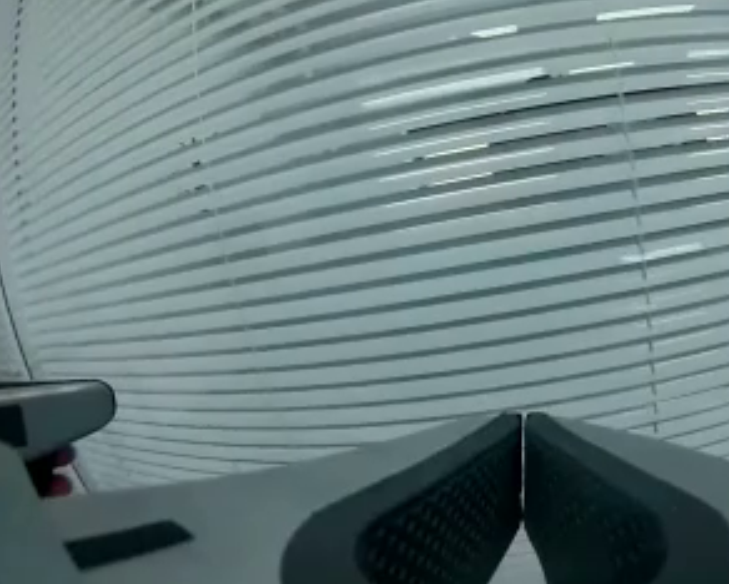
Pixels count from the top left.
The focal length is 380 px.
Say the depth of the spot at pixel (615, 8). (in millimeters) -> 175 mm
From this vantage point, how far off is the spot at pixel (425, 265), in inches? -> 11.3 in
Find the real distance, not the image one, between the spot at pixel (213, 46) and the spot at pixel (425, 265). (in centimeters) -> 26.7 cm
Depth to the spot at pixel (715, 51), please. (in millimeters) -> 150 mm
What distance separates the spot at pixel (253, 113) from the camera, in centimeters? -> 31.0 cm
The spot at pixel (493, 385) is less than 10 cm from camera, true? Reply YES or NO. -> NO
